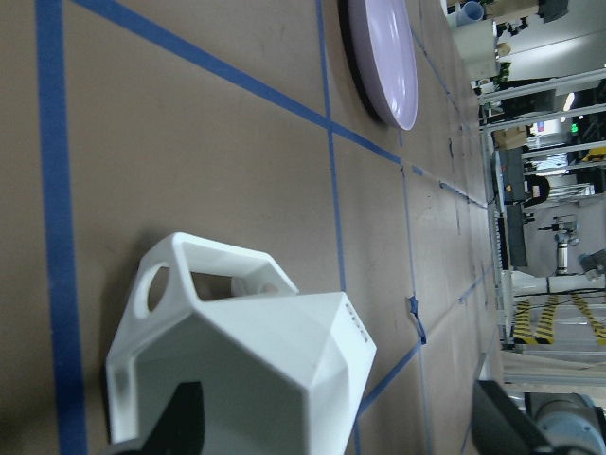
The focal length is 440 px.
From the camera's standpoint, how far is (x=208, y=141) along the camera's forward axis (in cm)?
21.8

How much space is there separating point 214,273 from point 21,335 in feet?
0.282

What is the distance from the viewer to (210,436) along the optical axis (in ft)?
0.450

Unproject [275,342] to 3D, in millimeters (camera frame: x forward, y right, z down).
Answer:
(138, -10, 36)

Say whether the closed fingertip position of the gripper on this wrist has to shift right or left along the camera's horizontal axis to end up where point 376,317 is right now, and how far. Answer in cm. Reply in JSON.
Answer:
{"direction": "right", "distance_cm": 5.5}

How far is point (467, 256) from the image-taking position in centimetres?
110.5

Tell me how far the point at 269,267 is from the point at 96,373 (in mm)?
92

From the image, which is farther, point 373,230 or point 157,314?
point 373,230

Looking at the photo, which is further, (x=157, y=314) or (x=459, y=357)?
(x=459, y=357)

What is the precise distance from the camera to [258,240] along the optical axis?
0.250m

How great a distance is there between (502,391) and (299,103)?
238mm

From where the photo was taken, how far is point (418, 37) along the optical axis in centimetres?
77.1

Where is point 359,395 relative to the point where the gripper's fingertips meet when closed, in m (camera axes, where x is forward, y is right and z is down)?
(0.020, 0.010, 0.011)

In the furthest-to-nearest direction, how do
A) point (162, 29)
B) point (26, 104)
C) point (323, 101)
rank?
point (323, 101)
point (162, 29)
point (26, 104)

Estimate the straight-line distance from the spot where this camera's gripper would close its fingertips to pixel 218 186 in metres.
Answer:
0.115

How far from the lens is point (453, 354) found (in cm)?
78.6

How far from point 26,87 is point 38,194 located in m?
0.034

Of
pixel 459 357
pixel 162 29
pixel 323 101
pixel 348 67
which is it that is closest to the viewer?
pixel 162 29

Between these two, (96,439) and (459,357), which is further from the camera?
(459,357)

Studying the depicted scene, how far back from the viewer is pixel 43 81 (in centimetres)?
14.3

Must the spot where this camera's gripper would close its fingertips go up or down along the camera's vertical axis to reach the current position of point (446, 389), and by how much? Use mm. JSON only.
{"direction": "down", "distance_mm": 202}

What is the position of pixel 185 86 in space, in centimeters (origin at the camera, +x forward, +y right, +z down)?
(20.6, -5.7, -6.6)

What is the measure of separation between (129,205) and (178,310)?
5.4 cm

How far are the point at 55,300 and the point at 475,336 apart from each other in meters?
1.130

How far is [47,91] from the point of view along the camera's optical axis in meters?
0.144

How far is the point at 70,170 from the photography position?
0.489ft

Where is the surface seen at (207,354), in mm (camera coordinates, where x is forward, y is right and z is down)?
(135, -31, 39)
